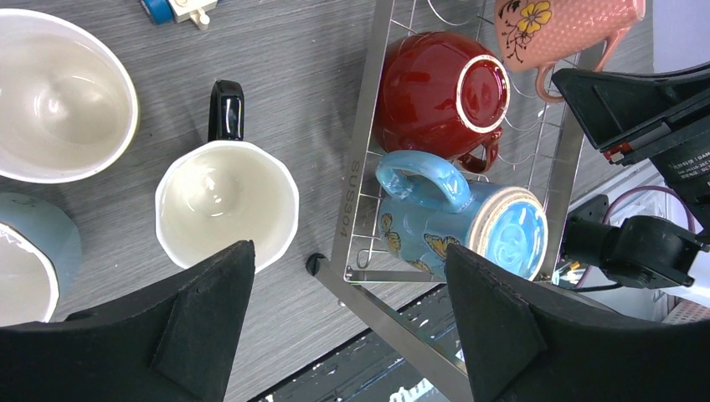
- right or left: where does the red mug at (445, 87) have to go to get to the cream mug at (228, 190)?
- Left
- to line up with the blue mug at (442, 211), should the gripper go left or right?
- Right
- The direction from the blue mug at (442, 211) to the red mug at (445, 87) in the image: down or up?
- Up
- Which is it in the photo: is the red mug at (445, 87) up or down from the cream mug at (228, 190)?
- Up
